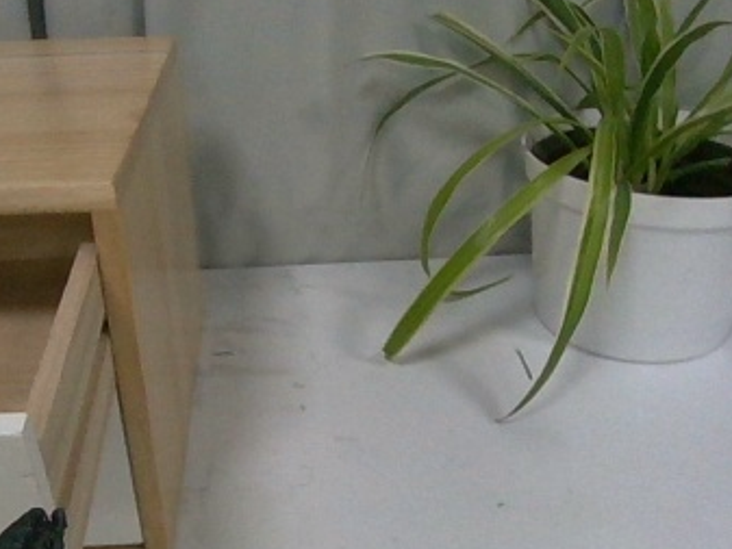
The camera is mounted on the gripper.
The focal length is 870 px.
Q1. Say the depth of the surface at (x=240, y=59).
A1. 24 inches

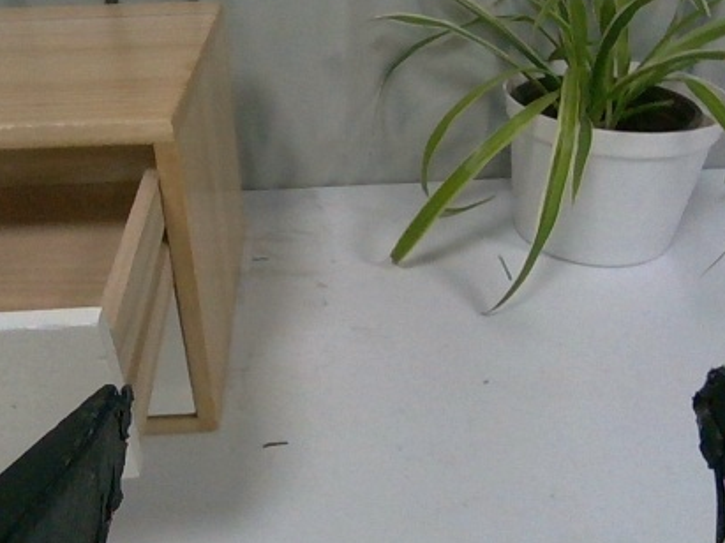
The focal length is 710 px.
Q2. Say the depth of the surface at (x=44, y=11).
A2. 20 inches

